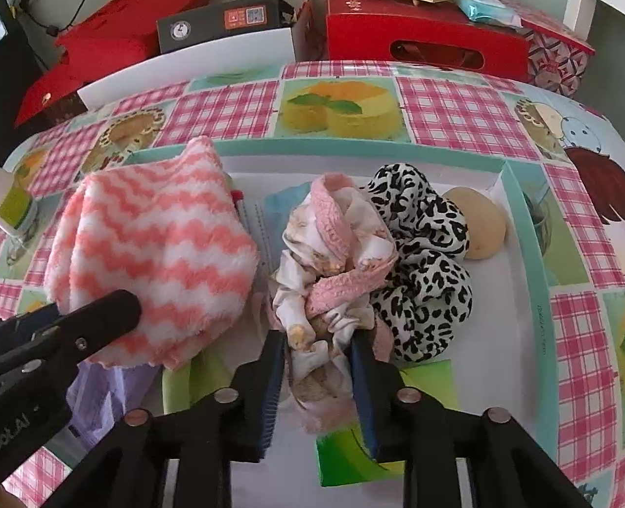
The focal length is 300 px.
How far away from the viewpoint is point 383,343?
0.110 metres

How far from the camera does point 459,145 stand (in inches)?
8.37

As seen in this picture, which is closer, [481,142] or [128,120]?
[481,142]

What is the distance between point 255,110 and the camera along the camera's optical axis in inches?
10.19

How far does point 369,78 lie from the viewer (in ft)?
0.889

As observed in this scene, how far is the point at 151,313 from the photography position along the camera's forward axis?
0.112 m

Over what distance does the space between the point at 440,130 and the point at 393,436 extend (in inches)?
9.31

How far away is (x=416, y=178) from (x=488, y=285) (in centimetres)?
7.4

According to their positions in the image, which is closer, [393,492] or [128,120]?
[393,492]

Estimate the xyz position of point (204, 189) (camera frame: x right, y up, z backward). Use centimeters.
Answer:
(-4.9, 3.0, -12.9)

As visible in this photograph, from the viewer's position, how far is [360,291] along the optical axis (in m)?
0.112

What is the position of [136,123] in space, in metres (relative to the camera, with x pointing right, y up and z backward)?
(-0.206, 0.154, -0.285)

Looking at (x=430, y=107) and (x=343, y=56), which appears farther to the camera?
(x=343, y=56)

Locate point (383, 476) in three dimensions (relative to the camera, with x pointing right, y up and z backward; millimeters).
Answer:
(28, -86, -92)

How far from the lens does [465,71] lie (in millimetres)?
281

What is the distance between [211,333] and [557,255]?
21.7 centimetres

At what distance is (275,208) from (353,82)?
0.626 ft

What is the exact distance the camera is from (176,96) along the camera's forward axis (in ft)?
0.974

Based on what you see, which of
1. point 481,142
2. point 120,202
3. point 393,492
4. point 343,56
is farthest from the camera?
point 343,56

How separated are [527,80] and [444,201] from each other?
42.8 cm

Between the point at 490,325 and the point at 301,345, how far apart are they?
10.5 cm

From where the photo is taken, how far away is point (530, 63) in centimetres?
35.3

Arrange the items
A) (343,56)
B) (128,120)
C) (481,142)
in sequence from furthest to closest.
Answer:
(343,56) > (128,120) > (481,142)
